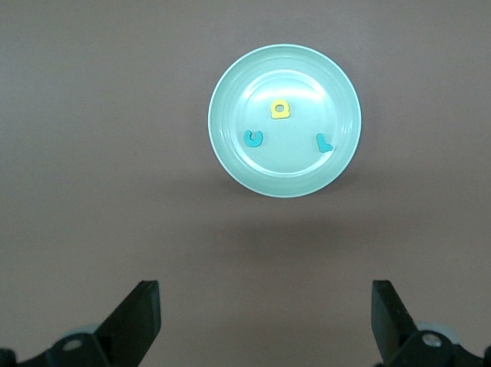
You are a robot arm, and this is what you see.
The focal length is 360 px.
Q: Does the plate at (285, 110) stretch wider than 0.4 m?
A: no
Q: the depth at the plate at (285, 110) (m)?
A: 0.480
